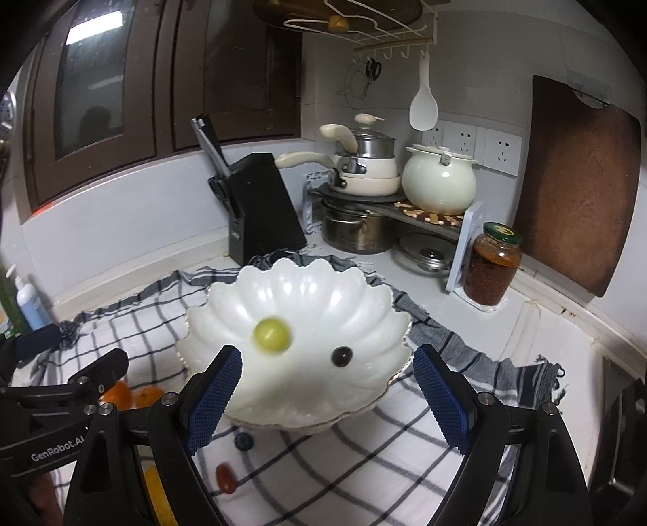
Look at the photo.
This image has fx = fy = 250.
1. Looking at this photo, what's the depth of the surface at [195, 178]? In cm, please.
45.9
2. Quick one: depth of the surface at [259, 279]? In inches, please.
15.4
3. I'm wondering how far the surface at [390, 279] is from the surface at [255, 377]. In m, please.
0.327
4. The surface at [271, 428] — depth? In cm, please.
18.3
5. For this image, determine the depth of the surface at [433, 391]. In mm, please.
85
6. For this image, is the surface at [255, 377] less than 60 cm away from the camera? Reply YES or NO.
YES
